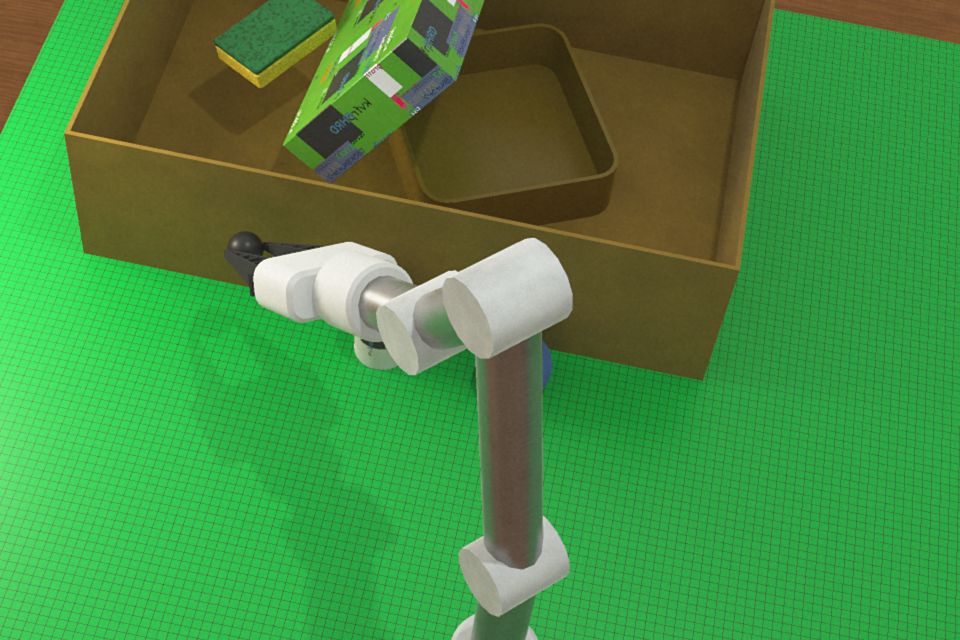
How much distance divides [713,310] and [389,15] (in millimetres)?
396

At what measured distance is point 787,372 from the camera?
1640mm

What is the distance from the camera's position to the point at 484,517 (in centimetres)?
124.0

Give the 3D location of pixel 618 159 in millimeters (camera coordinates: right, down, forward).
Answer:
(136, -157, 1698)

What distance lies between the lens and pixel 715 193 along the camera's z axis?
5.777 feet

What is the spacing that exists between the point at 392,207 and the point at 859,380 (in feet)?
1.577

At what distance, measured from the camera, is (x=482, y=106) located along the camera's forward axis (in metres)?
1.801

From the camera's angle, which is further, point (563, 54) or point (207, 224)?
point (563, 54)

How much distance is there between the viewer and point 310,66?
1.818 m

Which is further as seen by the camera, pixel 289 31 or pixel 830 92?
pixel 830 92

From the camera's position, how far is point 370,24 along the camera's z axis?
161.1 cm

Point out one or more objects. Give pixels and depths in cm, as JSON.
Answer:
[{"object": "sponge", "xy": [275, 38], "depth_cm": 167.4}]

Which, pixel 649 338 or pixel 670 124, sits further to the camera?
pixel 670 124

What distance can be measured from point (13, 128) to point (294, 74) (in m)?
0.290

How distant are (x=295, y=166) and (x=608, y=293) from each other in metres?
0.376

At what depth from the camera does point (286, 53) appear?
5.467 feet

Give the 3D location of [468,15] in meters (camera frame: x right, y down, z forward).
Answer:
(-0.010, -0.273, 1.557)

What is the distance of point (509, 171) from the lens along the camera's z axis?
5.746ft
